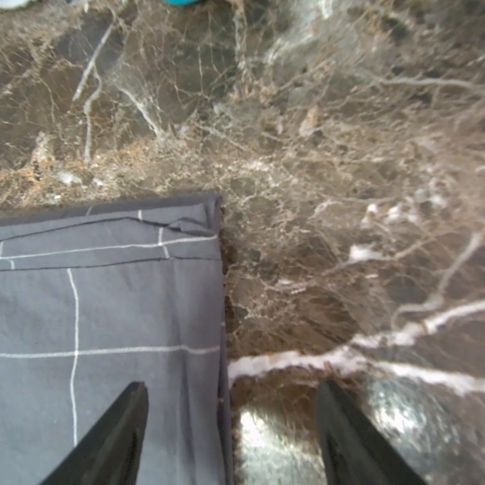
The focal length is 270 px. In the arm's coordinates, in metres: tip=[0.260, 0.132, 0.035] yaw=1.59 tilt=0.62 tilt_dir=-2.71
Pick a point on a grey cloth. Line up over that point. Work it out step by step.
Grey cloth: at (6, 322)
Spot straight below the gripper: (246, 372)
Offset right in the image ≈ -0.130 m
Offset up in the image ≈ 0.015 m
Image right, in the arm's axes = (cos(yaw), sin(yaw)) = (cos(1.59), sin(1.59)) = (-0.019, 1.000)
Image up, in the arm's axes = (-sin(yaw), cos(yaw)) = (-1.000, -0.019)
Move = offset right · image right + offset up · image up = -0.130 · (-0.019, 1.000) + 0.015 · (-1.000, -0.019) = (-0.013, -0.130) m
Target = tip + move = (0.260, 0.132) + (-0.013, -0.130) = (0.247, 0.002) m
Length of the move = √((-0.013)² + (-0.130)²) = 0.131 m
Lined up already (within 0.02 m)? 0.131 ≥ 0.02, so no
